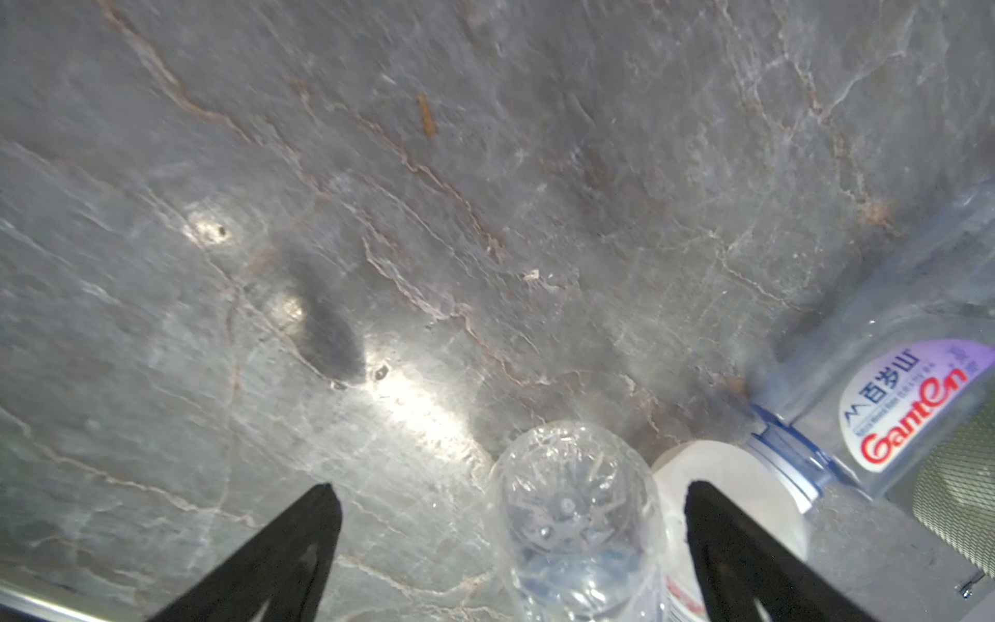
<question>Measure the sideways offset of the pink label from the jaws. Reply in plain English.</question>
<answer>The lateral shift required before the jaws line up with the pink label is 159 millimeters to the right.</answer>
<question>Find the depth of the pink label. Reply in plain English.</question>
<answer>The distance from the camera to the pink label is 138 millimeters.</answer>
